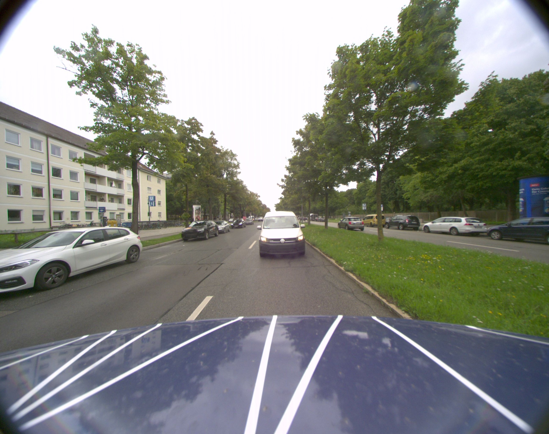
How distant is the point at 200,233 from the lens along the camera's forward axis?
14201mm

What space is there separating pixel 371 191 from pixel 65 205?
78.6 meters

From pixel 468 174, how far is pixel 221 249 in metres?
22.7

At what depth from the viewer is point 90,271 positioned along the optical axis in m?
5.71

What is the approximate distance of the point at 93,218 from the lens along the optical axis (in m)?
31.2

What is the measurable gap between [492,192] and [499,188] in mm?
2722

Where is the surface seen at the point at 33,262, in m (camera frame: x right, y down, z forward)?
(-5.66, 1.01, 4.50)

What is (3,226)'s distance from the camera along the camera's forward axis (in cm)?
2069

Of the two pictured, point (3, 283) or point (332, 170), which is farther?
point (332, 170)

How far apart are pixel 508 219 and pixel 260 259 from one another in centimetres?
2764

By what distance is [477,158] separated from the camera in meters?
17.7

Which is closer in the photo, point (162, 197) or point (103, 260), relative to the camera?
point (103, 260)

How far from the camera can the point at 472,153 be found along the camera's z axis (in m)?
18.4

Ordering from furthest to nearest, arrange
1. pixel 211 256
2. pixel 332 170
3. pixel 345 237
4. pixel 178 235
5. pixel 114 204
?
pixel 114 204 > pixel 178 235 > pixel 345 237 > pixel 332 170 > pixel 211 256

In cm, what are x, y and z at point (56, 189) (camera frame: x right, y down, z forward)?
(-2946, -400, 2591)

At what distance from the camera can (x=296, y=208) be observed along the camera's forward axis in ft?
114

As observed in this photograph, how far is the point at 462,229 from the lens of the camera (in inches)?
564

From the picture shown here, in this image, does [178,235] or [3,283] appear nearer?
[3,283]

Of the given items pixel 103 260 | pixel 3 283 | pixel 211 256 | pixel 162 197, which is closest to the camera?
pixel 3 283

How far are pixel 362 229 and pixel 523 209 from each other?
33.3ft

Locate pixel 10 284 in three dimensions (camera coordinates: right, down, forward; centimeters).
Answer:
(-558, 138, 406)

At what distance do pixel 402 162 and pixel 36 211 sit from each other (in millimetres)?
37885

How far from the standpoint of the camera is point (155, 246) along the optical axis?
11977 millimetres
